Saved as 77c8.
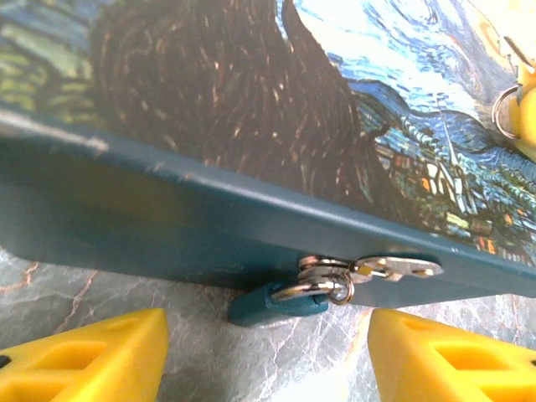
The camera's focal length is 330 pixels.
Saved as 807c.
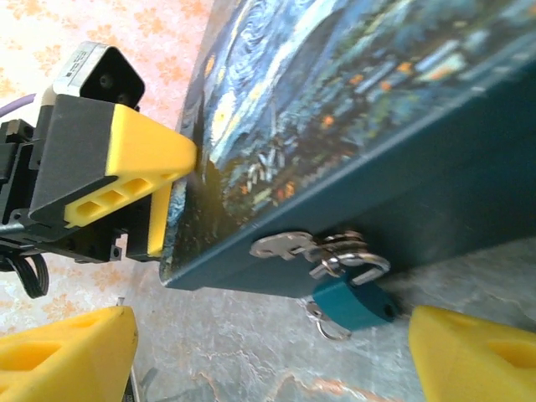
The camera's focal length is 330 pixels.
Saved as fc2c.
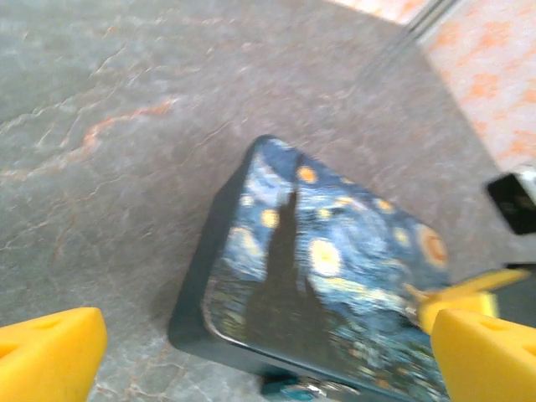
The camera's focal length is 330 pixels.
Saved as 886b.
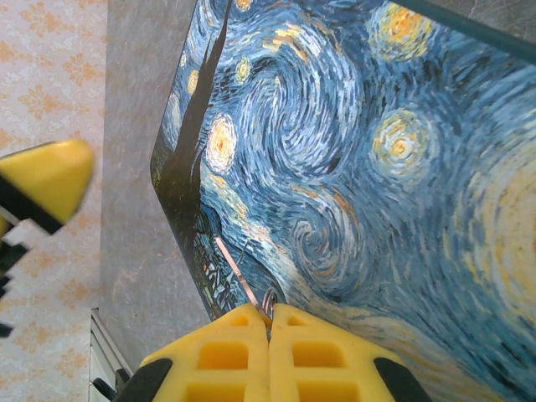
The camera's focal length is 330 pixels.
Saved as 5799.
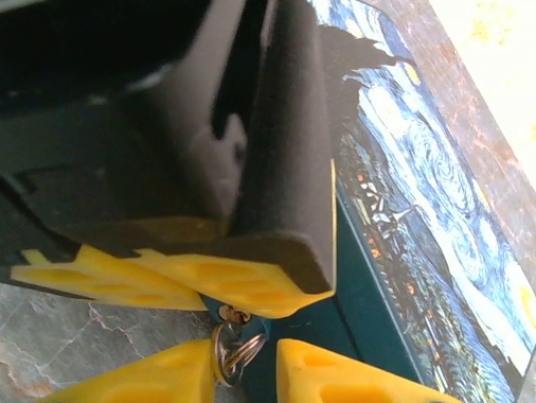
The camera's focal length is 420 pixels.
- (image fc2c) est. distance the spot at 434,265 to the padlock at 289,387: 5.3 inches
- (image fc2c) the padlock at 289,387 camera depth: 7.6 inches
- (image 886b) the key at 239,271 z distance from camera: 4.6 inches
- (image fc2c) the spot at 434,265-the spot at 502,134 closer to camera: The spot at 434,265
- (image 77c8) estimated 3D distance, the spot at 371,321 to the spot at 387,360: 0.5 inches
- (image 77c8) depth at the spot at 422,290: 4.8 inches
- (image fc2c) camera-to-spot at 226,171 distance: 11.0 inches
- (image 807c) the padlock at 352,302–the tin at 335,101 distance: 3.0 inches
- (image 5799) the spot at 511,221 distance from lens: 16.3 inches
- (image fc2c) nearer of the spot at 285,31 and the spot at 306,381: The spot at 306,381
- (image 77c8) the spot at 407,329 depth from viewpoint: 3.0 inches
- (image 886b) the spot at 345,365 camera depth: 2.5 inches
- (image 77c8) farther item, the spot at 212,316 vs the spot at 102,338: The spot at 212,316
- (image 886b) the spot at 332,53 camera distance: 3.4 inches
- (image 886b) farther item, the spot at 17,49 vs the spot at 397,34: The spot at 17,49
